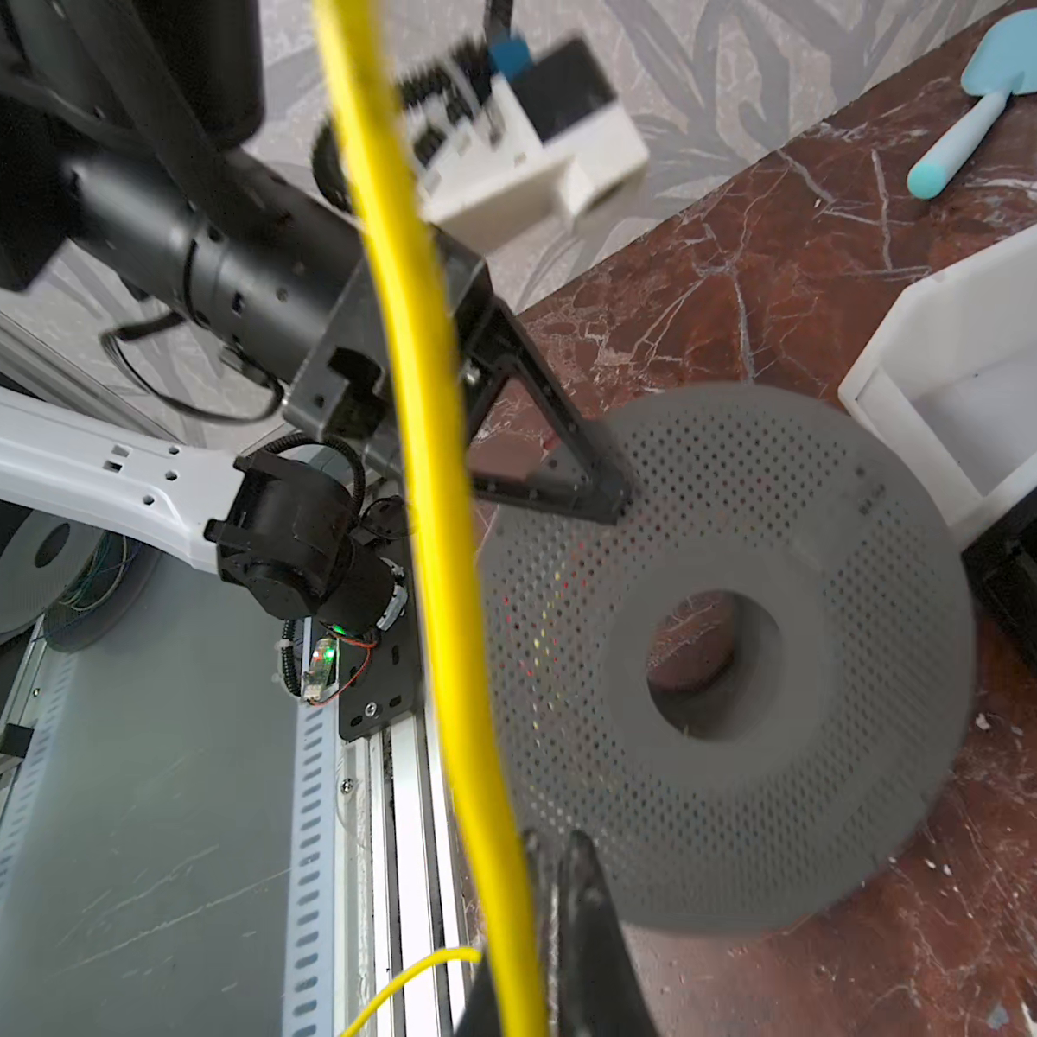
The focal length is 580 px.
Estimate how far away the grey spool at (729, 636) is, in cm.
19.8
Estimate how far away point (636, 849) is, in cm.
21.1
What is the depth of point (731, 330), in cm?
46.5
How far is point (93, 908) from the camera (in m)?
0.47
